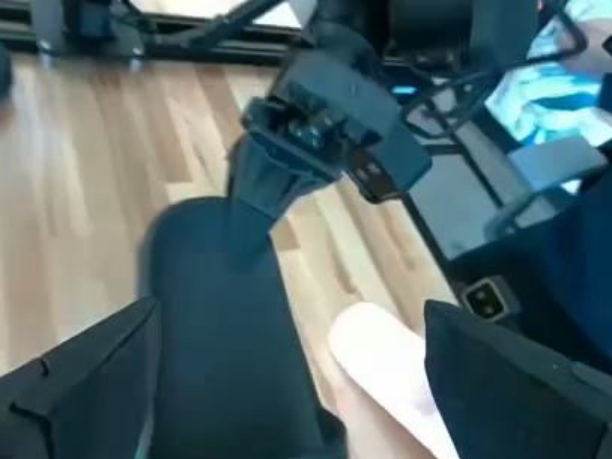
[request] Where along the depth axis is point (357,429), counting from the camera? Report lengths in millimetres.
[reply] About 461 mm from the camera.
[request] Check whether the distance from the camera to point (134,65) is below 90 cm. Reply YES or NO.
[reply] YES.
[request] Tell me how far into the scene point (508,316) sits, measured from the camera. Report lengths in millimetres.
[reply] Depth: 560 mm.
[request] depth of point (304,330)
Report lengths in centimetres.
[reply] Maybe 49.8 cm.
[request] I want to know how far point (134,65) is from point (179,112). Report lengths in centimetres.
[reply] They're about 9.4 cm apart.
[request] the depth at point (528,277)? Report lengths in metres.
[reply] 1.060 m, roughly.
